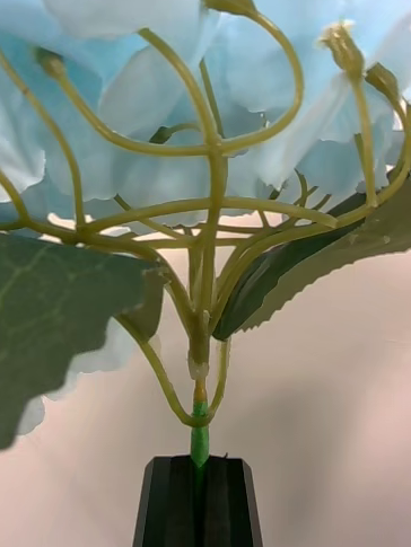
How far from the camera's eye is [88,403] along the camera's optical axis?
19.2 cm

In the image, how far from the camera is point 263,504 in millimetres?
188

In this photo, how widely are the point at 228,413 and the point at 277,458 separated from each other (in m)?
0.03

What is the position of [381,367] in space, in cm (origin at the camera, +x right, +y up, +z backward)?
(8.6, -4.6, -22.1)

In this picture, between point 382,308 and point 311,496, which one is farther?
point 382,308

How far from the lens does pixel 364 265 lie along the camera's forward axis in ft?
0.80

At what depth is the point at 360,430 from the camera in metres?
0.21

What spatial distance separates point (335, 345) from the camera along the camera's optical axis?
22.2 cm

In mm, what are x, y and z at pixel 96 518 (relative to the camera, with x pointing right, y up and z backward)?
(-43, -96, -177)

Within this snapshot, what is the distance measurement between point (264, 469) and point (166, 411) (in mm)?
49

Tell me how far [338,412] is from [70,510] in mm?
122

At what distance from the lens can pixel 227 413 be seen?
0.20 m

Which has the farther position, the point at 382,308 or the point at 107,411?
the point at 382,308

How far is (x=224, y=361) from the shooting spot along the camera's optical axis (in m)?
0.20

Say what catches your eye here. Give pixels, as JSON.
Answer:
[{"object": "bloom", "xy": [159, 25]}]

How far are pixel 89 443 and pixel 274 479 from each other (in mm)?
80

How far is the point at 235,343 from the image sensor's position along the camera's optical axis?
213mm
